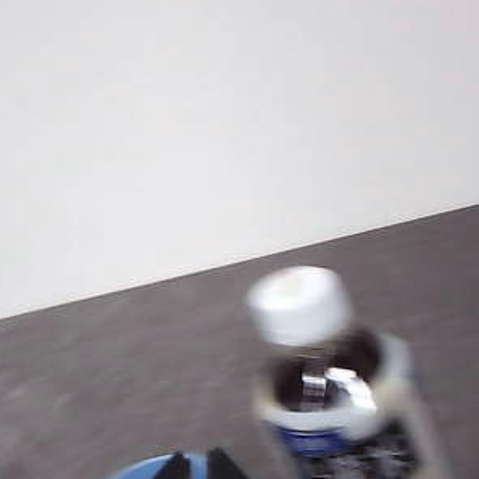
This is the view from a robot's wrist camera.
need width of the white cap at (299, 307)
Around 3.5 cm.
